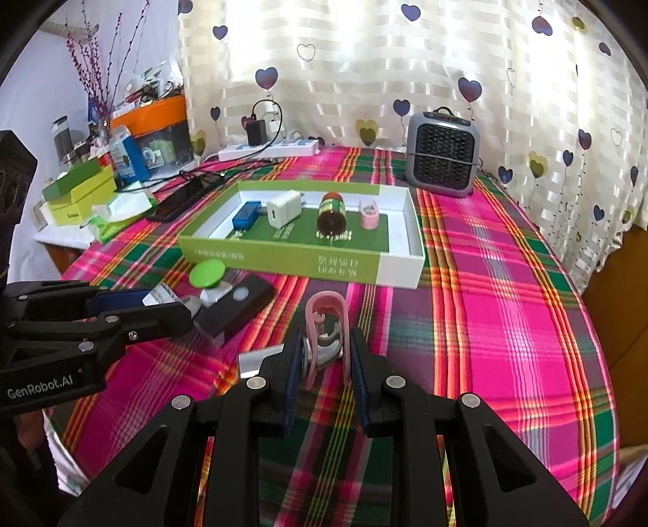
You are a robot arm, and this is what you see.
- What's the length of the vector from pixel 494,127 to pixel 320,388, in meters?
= 0.648
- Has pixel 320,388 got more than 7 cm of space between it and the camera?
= yes
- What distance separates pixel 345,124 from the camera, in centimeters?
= 55.3
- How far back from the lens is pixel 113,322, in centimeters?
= 7.8
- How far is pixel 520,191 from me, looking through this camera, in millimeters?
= 515
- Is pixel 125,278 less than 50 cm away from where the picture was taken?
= yes
